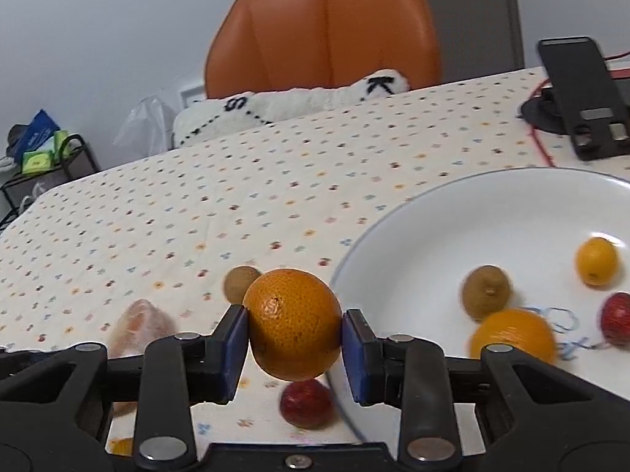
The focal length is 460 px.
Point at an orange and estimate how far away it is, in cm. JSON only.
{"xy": [294, 323], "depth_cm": 13.0}
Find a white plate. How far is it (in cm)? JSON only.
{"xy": [414, 220], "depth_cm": 25.4}
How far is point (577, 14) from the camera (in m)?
1.090
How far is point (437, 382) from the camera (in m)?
0.077
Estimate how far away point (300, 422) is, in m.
0.193
